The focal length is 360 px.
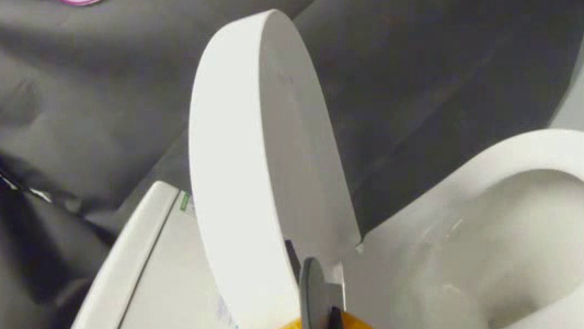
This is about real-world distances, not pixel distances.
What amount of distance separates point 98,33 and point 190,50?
0.622ft

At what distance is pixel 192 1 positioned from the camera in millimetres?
550

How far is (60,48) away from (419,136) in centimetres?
74.1

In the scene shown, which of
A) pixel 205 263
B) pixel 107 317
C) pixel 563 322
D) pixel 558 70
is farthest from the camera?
pixel 558 70

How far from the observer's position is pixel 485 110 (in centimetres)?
68.4

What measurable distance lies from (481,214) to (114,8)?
0.694 metres

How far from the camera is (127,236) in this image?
37.5cm

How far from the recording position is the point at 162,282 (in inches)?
13.84

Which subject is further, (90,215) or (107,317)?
(90,215)

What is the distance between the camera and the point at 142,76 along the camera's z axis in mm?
596

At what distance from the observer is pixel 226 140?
141mm

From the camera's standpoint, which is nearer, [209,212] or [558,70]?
[209,212]

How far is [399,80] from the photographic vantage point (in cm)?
63.8

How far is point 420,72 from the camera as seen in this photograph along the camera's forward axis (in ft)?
2.088

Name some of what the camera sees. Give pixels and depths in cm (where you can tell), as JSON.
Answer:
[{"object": "tank", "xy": [139, 295], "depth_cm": 31.9}, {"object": "toilet lid", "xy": [261, 163]}, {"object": "open seat", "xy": [583, 251], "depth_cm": 27.3}]

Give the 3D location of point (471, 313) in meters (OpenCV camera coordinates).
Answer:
(0.232, 0.224, 0.391)

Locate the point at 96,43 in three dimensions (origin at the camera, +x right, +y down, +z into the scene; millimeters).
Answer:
(-365, -256, 559)

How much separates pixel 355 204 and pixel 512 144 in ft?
1.331
